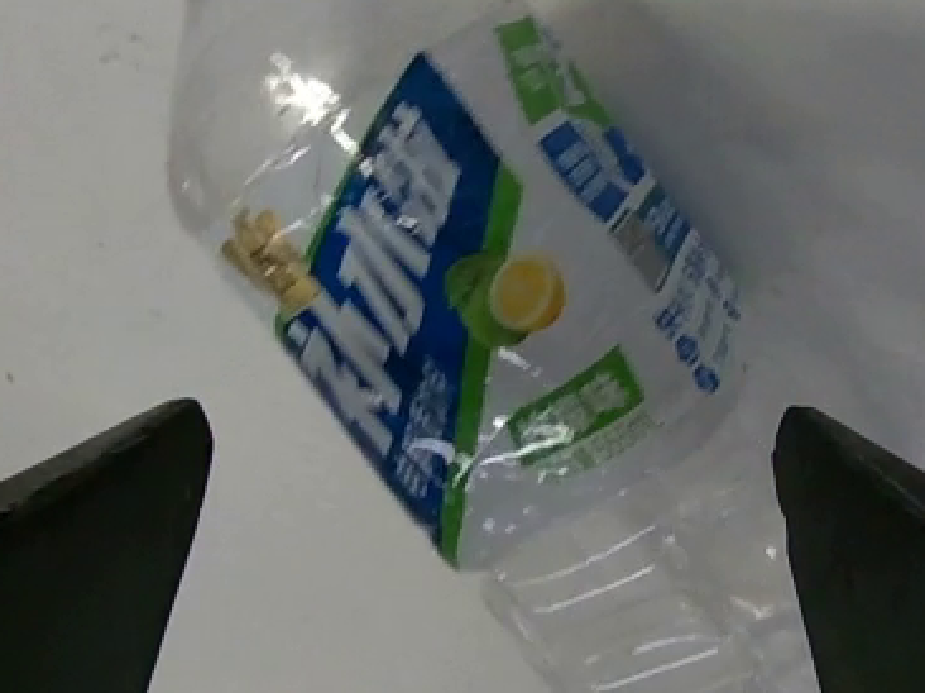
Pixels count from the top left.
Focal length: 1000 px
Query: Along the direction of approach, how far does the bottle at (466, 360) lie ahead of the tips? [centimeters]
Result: 0.9 centimeters
